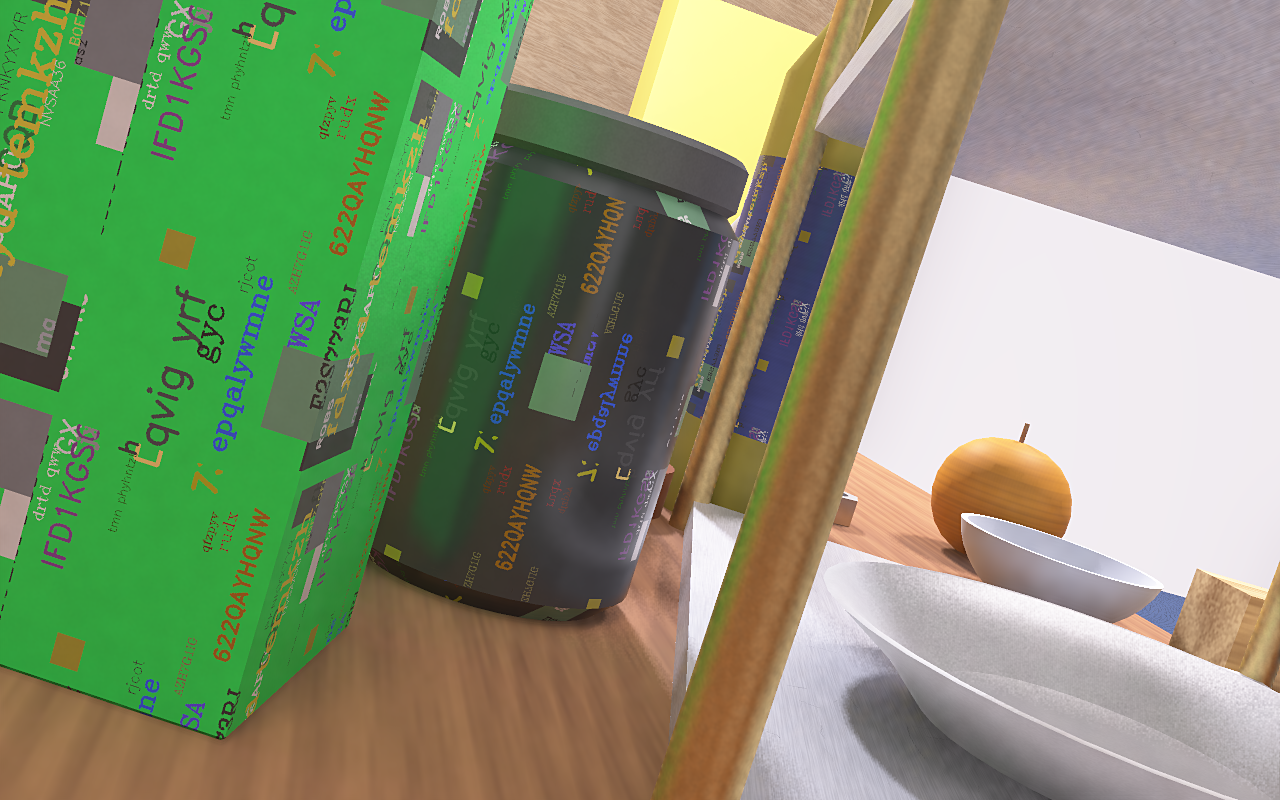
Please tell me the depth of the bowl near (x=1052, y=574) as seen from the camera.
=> 53.5cm
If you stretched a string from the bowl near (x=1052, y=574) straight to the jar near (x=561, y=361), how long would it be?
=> 30.0cm
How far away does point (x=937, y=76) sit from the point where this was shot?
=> 18.2cm
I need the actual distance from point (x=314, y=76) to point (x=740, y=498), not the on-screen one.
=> 34.3cm
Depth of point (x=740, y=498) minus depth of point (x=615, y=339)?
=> 20.3cm
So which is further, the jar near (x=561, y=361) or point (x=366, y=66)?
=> The jar near (x=561, y=361)
